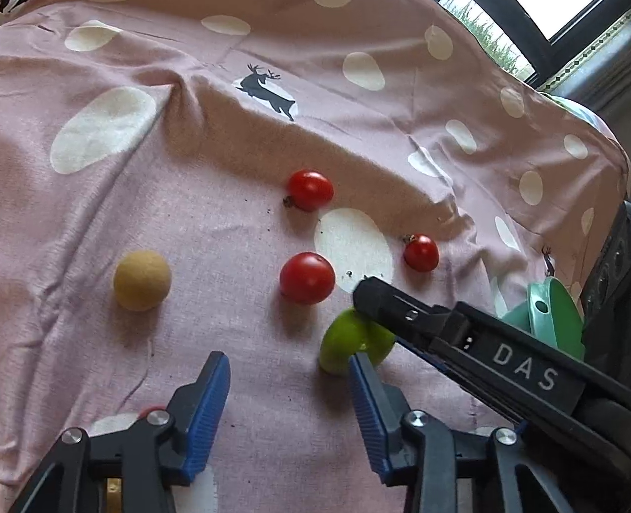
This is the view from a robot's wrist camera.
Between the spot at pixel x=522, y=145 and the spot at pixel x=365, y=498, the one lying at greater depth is the spot at pixel x=522, y=145.
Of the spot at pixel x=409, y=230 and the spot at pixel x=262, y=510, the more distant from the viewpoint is the spot at pixel x=409, y=230.
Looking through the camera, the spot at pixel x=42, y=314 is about 2.8 inches away.
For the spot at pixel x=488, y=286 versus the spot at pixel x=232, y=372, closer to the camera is the spot at pixel x=232, y=372.
